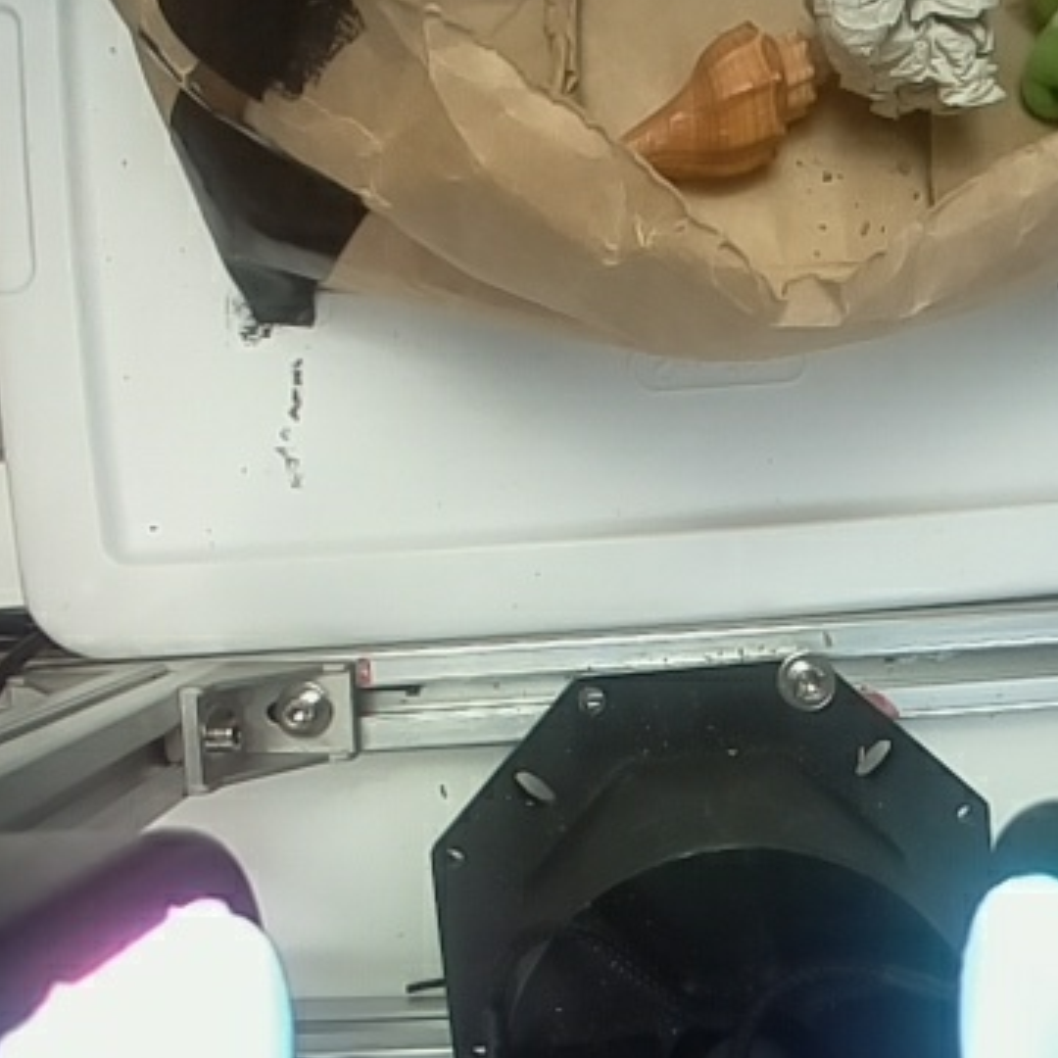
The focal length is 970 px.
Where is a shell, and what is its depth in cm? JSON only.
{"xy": [727, 101], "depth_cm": 25.2}
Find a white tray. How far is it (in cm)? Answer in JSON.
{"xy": [809, 456], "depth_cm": 27.6}
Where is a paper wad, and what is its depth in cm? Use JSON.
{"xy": [903, 1], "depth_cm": 22.9}
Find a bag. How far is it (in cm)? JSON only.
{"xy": [577, 218], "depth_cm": 16.4}
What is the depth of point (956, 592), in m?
0.273
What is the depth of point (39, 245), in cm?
27.8
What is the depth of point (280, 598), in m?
0.278
